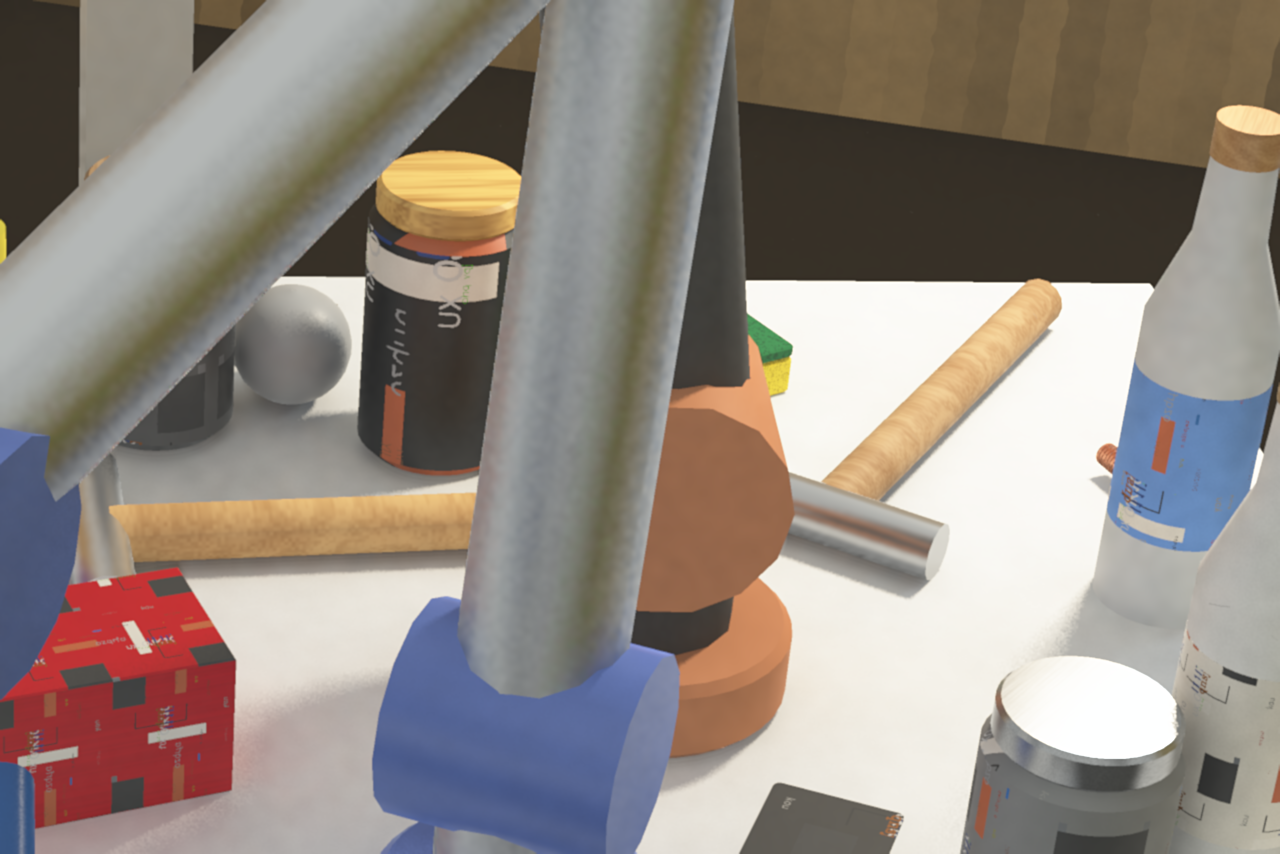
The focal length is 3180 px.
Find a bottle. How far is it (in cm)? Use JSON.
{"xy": [1197, 385], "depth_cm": 134.3}
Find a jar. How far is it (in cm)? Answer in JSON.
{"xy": [434, 308], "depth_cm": 141.2}
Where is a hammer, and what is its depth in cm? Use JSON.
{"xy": [907, 437], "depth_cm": 148.5}
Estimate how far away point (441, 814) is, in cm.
109.3
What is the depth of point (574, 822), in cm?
107.2
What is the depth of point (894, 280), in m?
3.38
